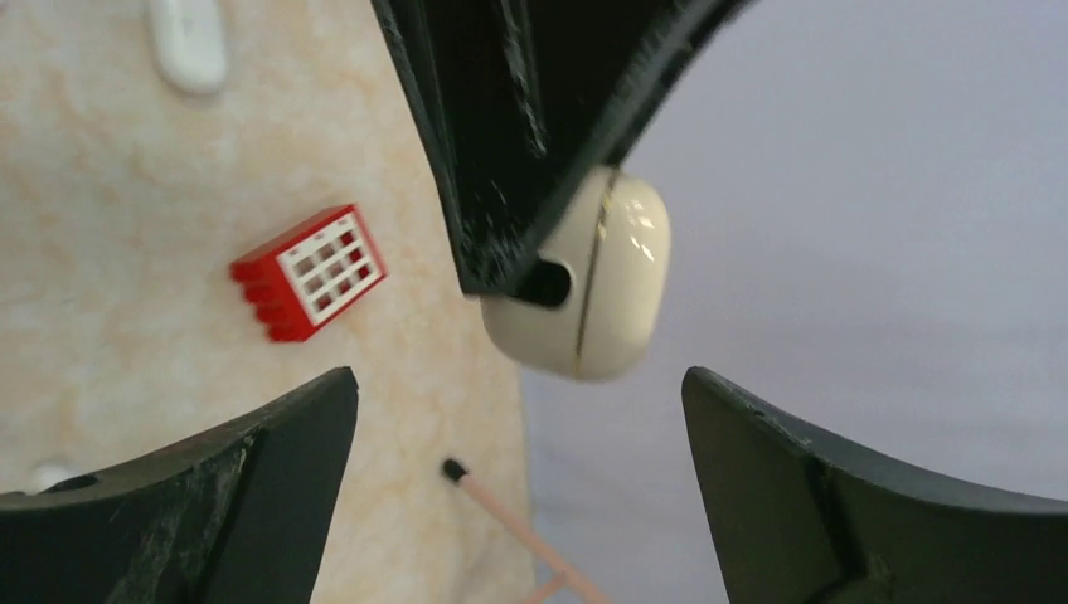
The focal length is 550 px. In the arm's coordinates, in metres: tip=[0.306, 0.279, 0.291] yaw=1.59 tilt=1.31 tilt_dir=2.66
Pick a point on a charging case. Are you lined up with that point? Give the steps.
Charging case: at (572, 326)
Spot straight below the gripper: (519, 380)
Gap right in the image ≈ -0.016 m, after correcting for the viewing angle (in raw pixels, the point is right of the landing spot)
Gap up in the image ≈ 0.012 m
Image right, in the arm's axes = (cos(yaw), sin(yaw)) = (cos(1.59), sin(1.59)) = (-0.019, 1.000)
Image up, in the arm's axes = (-sin(yaw), cos(yaw)) = (-1.000, -0.019)
Move = gap right × image right + gap up × image up = -0.016 × (-0.019, 1.000) + 0.012 × (-1.000, -0.019) = (-0.012, -0.016) m
Goal = tip + move = (0.306, 0.279) + (-0.012, -0.016) = (0.294, 0.263) m
Length of the move = √((-0.012)² + (-0.016)²) = 0.02000 m
Lined up (within 0.02 m)? 0.02000 ≥ 0.02, so no
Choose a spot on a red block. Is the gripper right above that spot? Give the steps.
Red block: at (316, 267)
Spot straight below the gripper: (519, 380)
Gap right in the image ≈ 0.121 m, after correcting for the viewing angle (in raw pixels, the point is left of the landing spot)
Gap up in the image ≈ 0.080 m
Image right, in the arm's axes = (cos(yaw), sin(yaw)) = (cos(1.59), sin(1.59)) = (-0.019, 1.000)
Image up, in the arm's axes = (-sin(yaw), cos(yaw)) = (-1.000, -0.019)
Move = gap right × image right + gap up × image up = 0.121 × (-0.019, 1.000) + 0.080 × (-1.000, -0.019) = (-0.082, 0.119) m
Goal = tip + move = (0.306, 0.279) + (-0.082, 0.119) = (0.224, 0.398) m
Length of the move = √((-0.082)² + 0.119²) = 0.145 m
Lined up (within 0.02 m)? 0.145 ≥ 0.02, so no
